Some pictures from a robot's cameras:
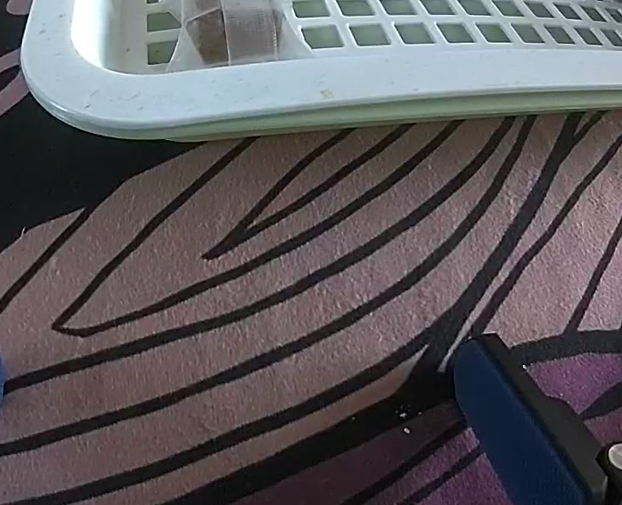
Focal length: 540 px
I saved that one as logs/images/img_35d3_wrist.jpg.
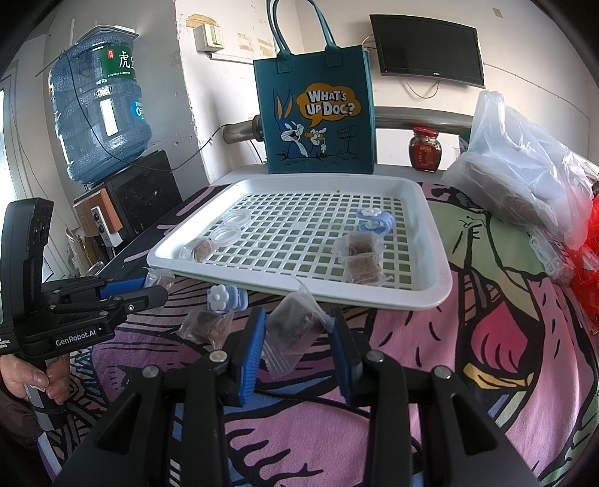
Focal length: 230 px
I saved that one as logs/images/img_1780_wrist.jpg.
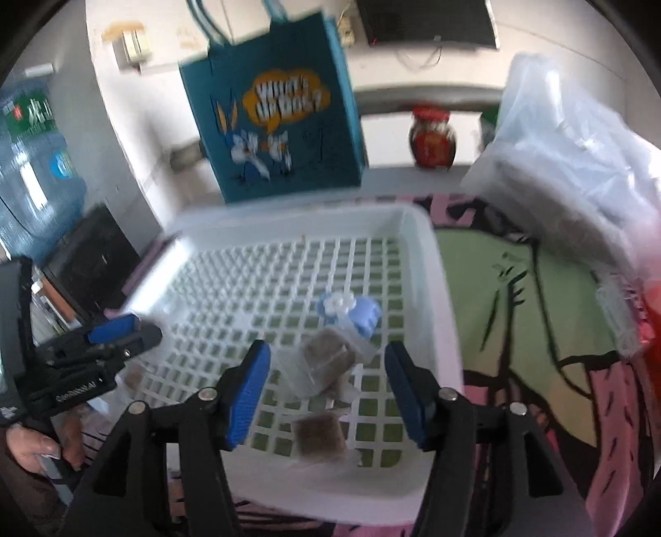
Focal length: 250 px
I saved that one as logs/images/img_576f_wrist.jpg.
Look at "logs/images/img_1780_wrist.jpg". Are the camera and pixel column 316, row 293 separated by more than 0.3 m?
no
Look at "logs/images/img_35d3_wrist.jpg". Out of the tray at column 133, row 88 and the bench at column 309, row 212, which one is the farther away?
the bench
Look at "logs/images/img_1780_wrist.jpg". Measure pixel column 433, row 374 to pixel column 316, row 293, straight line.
0.102 m
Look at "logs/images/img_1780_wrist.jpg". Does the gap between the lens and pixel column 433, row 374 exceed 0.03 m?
yes
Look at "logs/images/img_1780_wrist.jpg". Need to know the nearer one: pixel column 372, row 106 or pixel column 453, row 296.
pixel column 453, row 296
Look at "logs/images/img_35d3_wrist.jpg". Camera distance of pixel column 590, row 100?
0.125 m
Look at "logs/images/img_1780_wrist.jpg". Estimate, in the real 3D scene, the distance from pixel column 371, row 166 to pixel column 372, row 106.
0.132 m
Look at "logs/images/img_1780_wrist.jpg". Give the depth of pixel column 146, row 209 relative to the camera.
0.462 m
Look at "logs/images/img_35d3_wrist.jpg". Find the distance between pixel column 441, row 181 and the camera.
0.148 m
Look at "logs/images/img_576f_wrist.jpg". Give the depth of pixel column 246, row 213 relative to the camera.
0.389 m
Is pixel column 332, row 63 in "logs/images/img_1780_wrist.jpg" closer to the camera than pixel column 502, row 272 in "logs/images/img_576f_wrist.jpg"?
no
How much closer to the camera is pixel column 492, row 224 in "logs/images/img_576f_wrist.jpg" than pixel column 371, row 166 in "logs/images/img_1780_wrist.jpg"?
0.212 m
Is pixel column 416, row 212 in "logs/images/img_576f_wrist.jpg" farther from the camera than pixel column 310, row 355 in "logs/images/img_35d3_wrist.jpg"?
yes
